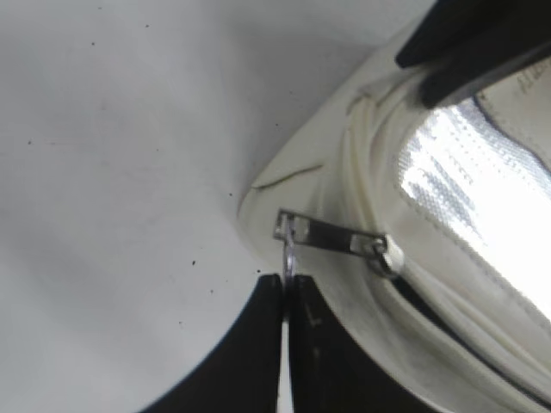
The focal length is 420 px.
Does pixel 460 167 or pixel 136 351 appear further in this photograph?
pixel 136 351

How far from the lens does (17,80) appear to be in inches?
8.65

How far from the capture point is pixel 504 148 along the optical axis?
0.132 metres

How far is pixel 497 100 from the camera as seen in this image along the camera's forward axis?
0.132m

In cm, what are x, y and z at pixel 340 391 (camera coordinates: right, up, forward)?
(1.0, -3.1, 6.7)

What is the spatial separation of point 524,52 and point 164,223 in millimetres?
186

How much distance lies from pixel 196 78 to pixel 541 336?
0.674 feet

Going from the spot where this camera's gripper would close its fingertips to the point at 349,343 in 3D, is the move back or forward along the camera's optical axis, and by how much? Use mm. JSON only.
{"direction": "back", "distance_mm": 37}

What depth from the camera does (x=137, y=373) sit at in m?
0.220

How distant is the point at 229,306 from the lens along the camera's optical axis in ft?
0.777

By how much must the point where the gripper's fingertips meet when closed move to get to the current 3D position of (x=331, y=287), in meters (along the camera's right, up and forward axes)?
(0.016, 0.004, 0.021)

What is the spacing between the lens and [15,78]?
0.220m

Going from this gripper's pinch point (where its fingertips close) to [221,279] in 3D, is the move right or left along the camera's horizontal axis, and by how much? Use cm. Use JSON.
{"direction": "left", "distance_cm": 3.3}

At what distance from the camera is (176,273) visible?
231mm

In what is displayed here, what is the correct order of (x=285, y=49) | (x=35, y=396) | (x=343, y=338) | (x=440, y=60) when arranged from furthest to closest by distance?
1. (x=285, y=49)
2. (x=35, y=396)
3. (x=440, y=60)
4. (x=343, y=338)

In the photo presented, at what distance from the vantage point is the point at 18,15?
0.223m

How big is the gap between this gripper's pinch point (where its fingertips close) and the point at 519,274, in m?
0.070

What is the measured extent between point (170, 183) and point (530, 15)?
18.6 centimetres

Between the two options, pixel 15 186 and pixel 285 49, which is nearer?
pixel 15 186

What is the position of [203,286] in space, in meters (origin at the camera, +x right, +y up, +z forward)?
(-0.040, -0.052, 0.234)

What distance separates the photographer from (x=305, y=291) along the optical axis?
10.5 centimetres

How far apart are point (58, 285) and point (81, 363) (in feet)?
0.133

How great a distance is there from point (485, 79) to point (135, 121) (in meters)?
0.182

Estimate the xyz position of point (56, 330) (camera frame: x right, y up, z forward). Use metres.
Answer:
(-0.108, -0.069, 0.212)

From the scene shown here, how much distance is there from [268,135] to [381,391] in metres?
0.202

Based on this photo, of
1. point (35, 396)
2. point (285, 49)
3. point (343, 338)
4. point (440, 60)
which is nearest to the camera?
point (343, 338)
